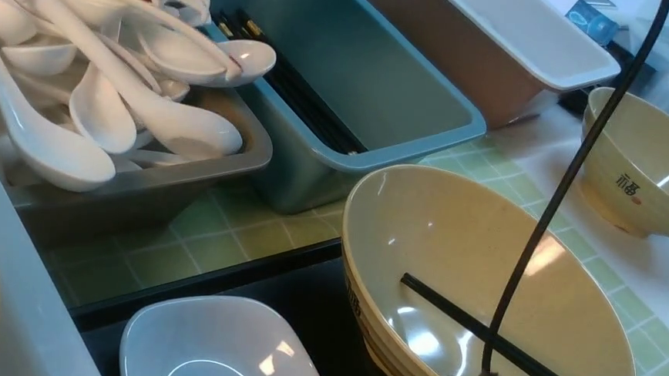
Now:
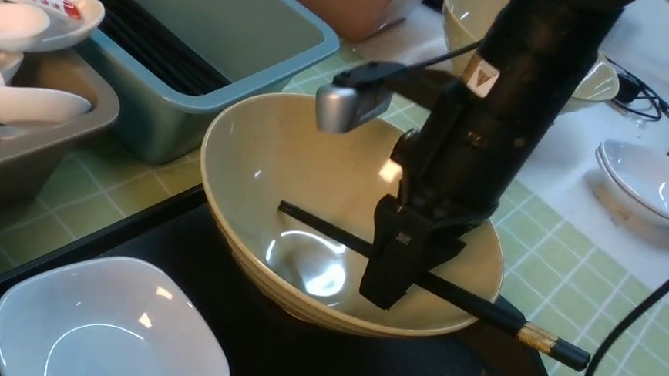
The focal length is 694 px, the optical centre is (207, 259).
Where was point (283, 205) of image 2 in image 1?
[406, 277]
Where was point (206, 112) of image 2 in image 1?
[352, 171]
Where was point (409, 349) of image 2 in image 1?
out of view
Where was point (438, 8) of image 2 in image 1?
[576, 110]
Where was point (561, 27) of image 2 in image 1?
moved
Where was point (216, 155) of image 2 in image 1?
[359, 213]
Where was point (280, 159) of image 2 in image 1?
[413, 231]
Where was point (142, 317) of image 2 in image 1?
[264, 363]
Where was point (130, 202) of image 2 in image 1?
[255, 246]
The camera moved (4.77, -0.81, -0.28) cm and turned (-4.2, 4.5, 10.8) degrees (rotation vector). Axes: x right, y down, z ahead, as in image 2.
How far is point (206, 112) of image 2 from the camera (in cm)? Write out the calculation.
Match in image 1: (352, 171)
Lens distortion: small
Corrected for the turn = (352, 171) rotated by (4.2, -4.5, -10.8) degrees = (274, 100)
Disparity in x = 274 − 206 = 68 px
Pixels from centre = 274 − 207 = 67 px
Depth = (focal length × move right − pixels from centre × move ahead) / disparity = (694 × 4.77 − 67 × (-0.28)) / 68 = (3310.38 − (-18.76)) / 68 = 3329.14 / 68 = 49.0 cm
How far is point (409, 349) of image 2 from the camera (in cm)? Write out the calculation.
Match in image 1: out of view, so can't triangulate
Depth ≈ 51.5 cm
